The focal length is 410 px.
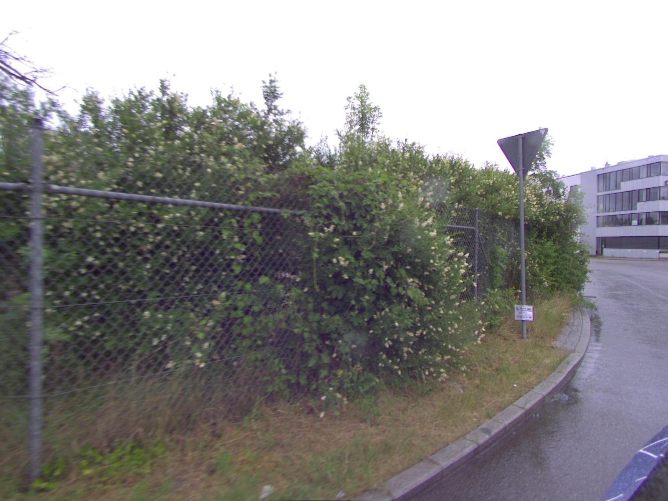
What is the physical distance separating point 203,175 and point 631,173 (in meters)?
86.0

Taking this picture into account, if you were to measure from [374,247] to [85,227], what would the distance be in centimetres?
243

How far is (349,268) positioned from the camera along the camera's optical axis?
378 centimetres

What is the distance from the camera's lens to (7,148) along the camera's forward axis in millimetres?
2998

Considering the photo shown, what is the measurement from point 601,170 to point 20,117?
283 feet

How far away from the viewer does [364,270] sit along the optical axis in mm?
3910

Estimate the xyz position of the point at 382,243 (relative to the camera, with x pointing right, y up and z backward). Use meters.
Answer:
(0.44, 0.06, -3.83)

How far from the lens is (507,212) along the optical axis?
26.6 feet

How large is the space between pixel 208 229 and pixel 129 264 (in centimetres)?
73

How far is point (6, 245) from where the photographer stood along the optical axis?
3251 millimetres

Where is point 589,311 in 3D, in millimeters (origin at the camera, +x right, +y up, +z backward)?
(6305, -1443, -10494)

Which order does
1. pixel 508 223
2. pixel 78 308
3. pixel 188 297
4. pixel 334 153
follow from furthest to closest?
pixel 508 223, pixel 334 153, pixel 188 297, pixel 78 308

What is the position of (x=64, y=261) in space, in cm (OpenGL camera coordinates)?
(-206, -8, -310)

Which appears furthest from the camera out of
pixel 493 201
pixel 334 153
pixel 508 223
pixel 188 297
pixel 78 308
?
pixel 508 223

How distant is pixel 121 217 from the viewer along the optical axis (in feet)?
11.0

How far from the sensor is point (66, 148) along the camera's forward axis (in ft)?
12.1

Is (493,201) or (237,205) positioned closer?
(237,205)

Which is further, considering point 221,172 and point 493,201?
point 493,201

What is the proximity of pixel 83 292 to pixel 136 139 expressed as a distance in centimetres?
139

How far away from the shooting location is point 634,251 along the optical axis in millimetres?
66588

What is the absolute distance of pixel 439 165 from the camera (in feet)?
21.7

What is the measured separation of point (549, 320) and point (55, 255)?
7.30m

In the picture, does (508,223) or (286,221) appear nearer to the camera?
(286,221)
